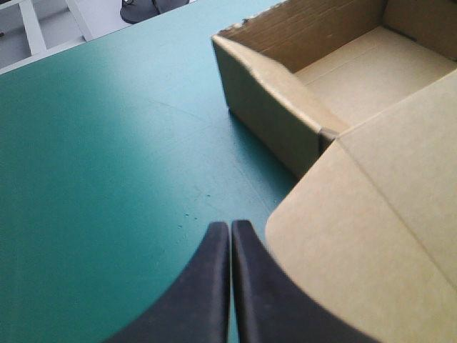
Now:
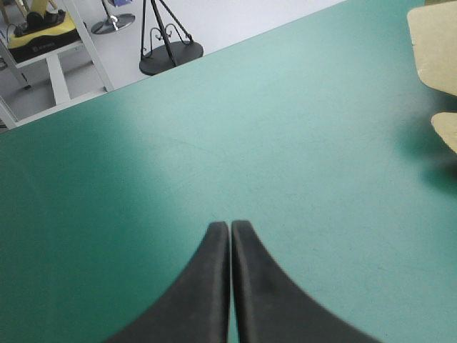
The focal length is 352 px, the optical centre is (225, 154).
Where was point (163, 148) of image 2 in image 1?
[143, 111]
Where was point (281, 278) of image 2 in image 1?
on the gripper
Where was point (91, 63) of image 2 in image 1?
[67, 9]
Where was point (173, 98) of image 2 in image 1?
[154, 54]
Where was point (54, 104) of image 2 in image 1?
[30, 54]
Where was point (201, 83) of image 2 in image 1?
[185, 37]
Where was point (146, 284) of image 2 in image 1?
[125, 262]
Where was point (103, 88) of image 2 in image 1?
[82, 37]
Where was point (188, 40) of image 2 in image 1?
out of view
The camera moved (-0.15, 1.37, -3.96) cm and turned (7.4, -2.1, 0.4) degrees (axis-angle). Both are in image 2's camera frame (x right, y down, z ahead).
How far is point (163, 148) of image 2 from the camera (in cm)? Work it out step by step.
Match in image 1: (143, 111)
Lens distortion: small
Corrected for the turn = (143, 111) rotated by (-7.4, 2.1, -0.4) degrees = (157, 157)
Parallax in y = 157 - 148 = 9 px, too small to triangulate
Depth by eye ~ 54.1 cm
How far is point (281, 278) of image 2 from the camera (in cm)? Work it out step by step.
Match in image 1: it moves with the camera, so can't triangulate
Depth by eye ~ 8.1 cm
